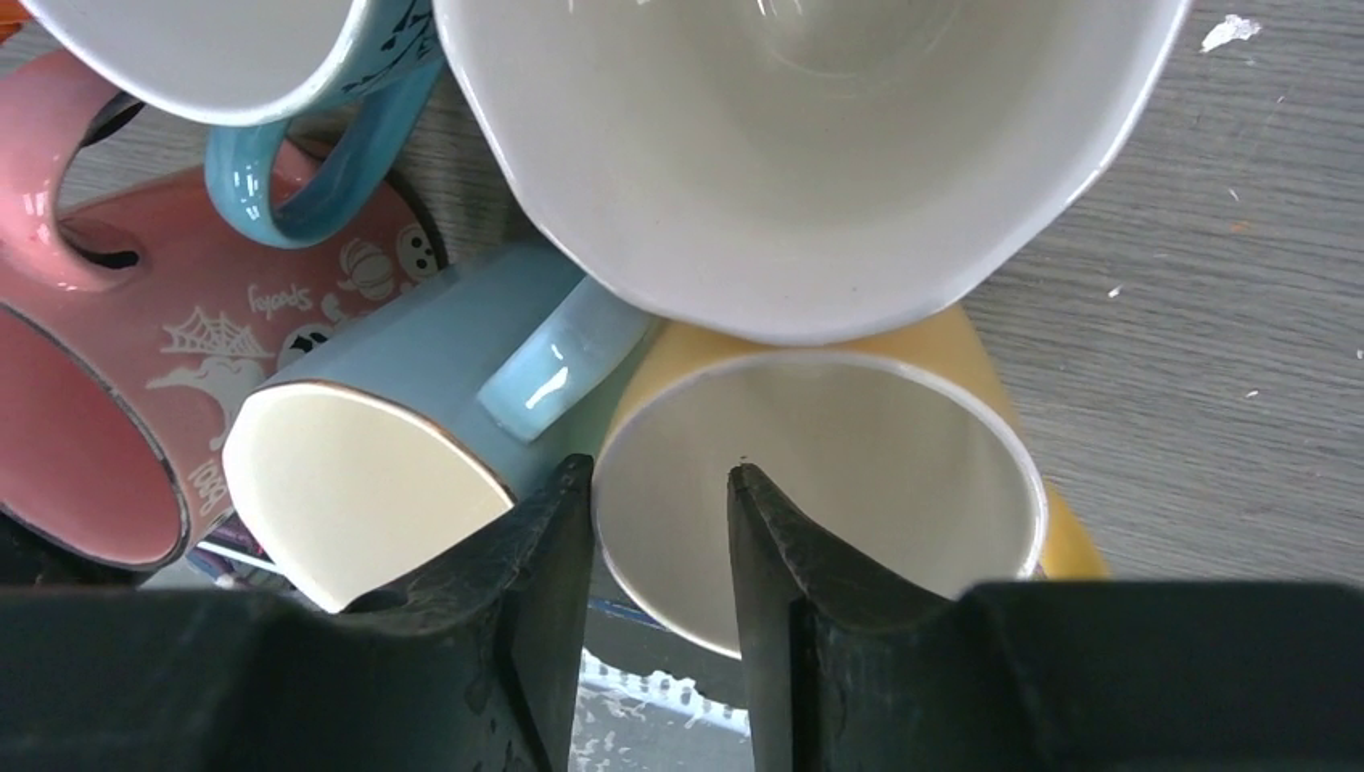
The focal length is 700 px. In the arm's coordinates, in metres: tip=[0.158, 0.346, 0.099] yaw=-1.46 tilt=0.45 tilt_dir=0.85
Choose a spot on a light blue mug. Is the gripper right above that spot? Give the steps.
Light blue mug: pixel (394, 438)
Spot straight below the gripper: (659, 478)
Offset right in the picture ≈ -0.048 m
Offset up in the picture ≈ 0.014 m
Picture right, in the arm's axes = (cos(yaw), sin(yaw)) = (cos(-1.46), sin(-1.46)) = (0.111, -0.994)
Picture up, in the arm's axes = (-sin(yaw), cos(yaw)) = (0.994, 0.111)
Move = offset right × picture right + offset up × picture up = -0.048 × (0.111, -0.994) + 0.014 × (0.994, 0.111) = (0.009, 0.049) m
Target = tip + move = (0.158, 0.346) + (0.009, 0.049) = (0.167, 0.395) m
Distance to move = √(0.009² + 0.049²) = 0.050 m
Lined up (within 0.02 m)? 0.050 ≥ 0.02, so no
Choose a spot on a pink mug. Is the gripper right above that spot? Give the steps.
Pink mug: pixel (158, 314)
Spot straight below the gripper: (659, 478)
Offset right in the picture ≈ -0.115 m
Offset up in the picture ≈ 0.029 m
Picture right, in the arm's axes = (cos(yaw), sin(yaw)) = (cos(-1.46), sin(-1.46)) = (0.111, -0.994)
Picture up, in the arm's axes = (-sin(yaw), cos(yaw)) = (0.994, 0.111)
Move = offset right × picture right + offset up × picture up = -0.115 × (0.111, -0.994) + 0.029 × (0.994, 0.111) = (0.016, 0.118) m
Target = tip + move = (0.158, 0.346) + (0.016, 0.118) = (0.174, 0.464) m
Distance to move = √(0.016² + 0.118²) = 0.119 m
Lined up (within 0.02 m)? 0.119 ≥ 0.02, so no
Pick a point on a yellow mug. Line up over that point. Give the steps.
Yellow mug: pixel (879, 481)
Spot straight below the gripper: (659, 478)
Offset right in the picture ≈ 0.045 m
Offset up in the picture ≈ -0.008 m
Picture right, in the arm's axes = (cos(yaw), sin(yaw)) = (cos(-1.46), sin(-1.46)) = (0.111, -0.994)
Picture up, in the arm's axes = (-sin(yaw), cos(yaw)) = (0.994, 0.111)
Move = offset right × picture right + offset up × picture up = 0.045 × (0.111, -0.994) + (-0.008) × (0.994, 0.111) = (-0.003, -0.046) m
Target = tip + move = (0.158, 0.346) + (-0.003, -0.046) = (0.155, 0.300) m
Distance to move = √((-0.003)² + (-0.046)²) = 0.046 m
Lined up before the move (within 0.02 m)? 0.046 ≥ 0.02, so no
